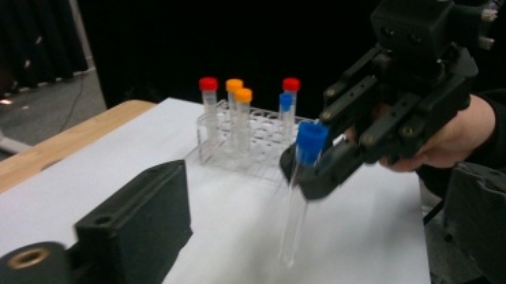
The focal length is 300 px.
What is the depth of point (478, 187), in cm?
7.3
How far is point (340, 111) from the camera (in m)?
0.201
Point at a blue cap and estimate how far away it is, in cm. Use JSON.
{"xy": [311, 131], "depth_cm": 16.6}
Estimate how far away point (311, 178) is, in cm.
16.7
